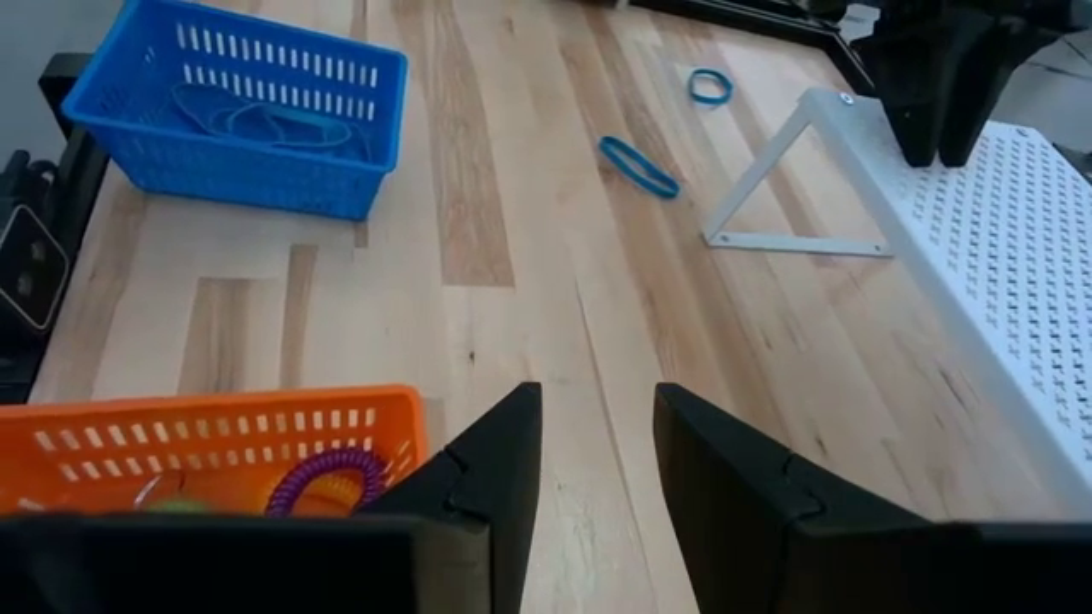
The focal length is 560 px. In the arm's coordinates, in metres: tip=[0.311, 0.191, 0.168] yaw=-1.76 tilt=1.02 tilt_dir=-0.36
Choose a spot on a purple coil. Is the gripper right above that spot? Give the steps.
Purple coil: pixel (338, 459)
Going straight down, the gripper lands at: (460, 581)
Offset right in the image ≈ -0.062 m
Offset up in the image ≈ 0.041 m
Image right, in the arm's axes = (cos(yaw), sin(yaw)) = (cos(-1.76), sin(-1.76)) = (-0.188, -0.982)
Image up, in the arm's axes = (-sin(yaw), cos(yaw)) = (0.982, -0.188)
Move = offset right * image right + offset up * image up = -0.062 * (-0.188, -0.982) + 0.041 * (0.982, -0.188) = (0.052, 0.053) m
Goal = tip + move = (0.311, 0.191) + (0.052, 0.053) = (0.363, 0.244) m
Length of the move = sqrt(0.052^2 + 0.053^2) = 0.074 m
Lined up (within 0.02 m)? 0.074 >= 0.02, so no
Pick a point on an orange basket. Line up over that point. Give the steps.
Orange basket: pixel (86, 451)
Going straight down, the gripper lands at: (460, 581)
Offset right in the image ≈ -0.151 m
Offset up in the image ≈ 0.029 m
Image right, in the arm's axes = (cos(yaw), sin(yaw)) = (cos(-1.76), sin(-1.76)) = (-0.188, -0.982)
Image up, in the arm's axes = (-sin(yaw), cos(yaw)) = (0.982, -0.188)
Move = offset right * image right + offset up * image up = -0.151 * (-0.188, -0.982) + 0.029 * (0.982, -0.188) = (0.057, 0.143) m
Goal = tip + move = (0.311, 0.191) + (0.057, 0.143) = (0.368, 0.334) m
Length of the move = sqrt(0.057^2 + 0.143^2) = 0.154 m
Lined up already (within 0.02 m)? 0.154 >= 0.02, so no
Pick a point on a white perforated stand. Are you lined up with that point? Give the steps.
White perforated stand: pixel (983, 222)
Going straight down, the gripper lands at: (460, 581)
Offset right in the image ≈ 0.249 m
Offset up in the image ≈ 0.169 m
Image right, in the arm's axes = (cos(yaw), sin(yaw)) = (cos(-1.76), sin(-1.76)) = (-0.188, -0.982)
Image up, in the arm's axes = (-sin(yaw), cos(yaw)) = (0.982, -0.188)
Move = offset right * image right + offset up * image up = 0.249 * (-0.188, -0.982) + 0.169 * (0.982, -0.188) = (0.119, -0.276) m
Goal = tip + move = (0.311, 0.191) + (0.119, -0.276) = (0.430, -0.085) m
Length of the move = sqrt(0.119^2 + (-0.276)^2) = 0.301 m
Lined up (within 0.02 m)? 0.301 >= 0.02, so no
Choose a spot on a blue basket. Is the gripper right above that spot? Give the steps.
Blue basket: pixel (191, 62)
Going straight down, the gripper lands at: (460, 581)
Offset right in the image ≈ -0.204 m
Offset up in the image ≈ 0.279 m
Image right, in the arm's axes = (cos(yaw), sin(yaw)) = (cos(-1.76), sin(-1.76)) = (-0.188, -0.982)
Image up, in the arm's axes = (-sin(yaw), cos(yaw)) = (0.982, -0.188)
Move = offset right * image right + offset up * image up = -0.204 * (-0.188, -0.982) + 0.279 * (0.982, -0.188) = (0.312, 0.148) m
Goal = tip + move = (0.311, 0.191) + (0.312, 0.148) = (0.623, 0.339) m
Length of the move = sqrt(0.312^2 + 0.148^2) = 0.345 m
Lined up (within 0.02 m)? 0.345 >= 0.02, so no
